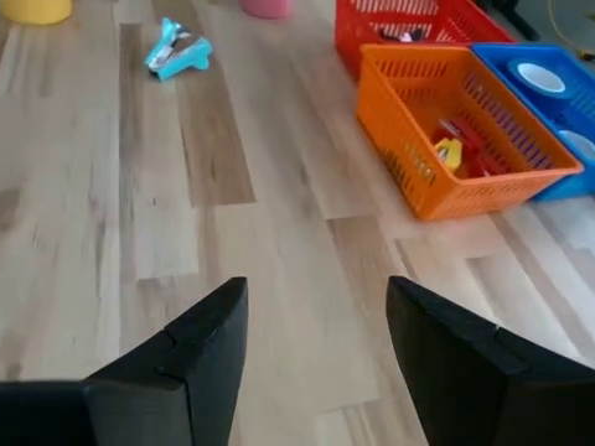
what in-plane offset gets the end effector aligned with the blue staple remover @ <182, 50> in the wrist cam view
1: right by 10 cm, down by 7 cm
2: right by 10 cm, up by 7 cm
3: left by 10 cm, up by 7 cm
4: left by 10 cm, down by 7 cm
3
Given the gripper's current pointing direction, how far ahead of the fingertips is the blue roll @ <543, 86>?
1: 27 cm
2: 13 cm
1
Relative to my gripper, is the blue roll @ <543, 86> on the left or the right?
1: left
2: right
2
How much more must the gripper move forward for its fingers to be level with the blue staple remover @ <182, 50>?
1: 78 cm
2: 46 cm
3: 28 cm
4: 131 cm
3
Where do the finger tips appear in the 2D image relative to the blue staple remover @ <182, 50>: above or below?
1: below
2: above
1
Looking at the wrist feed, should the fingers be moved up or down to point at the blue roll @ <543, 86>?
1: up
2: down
1
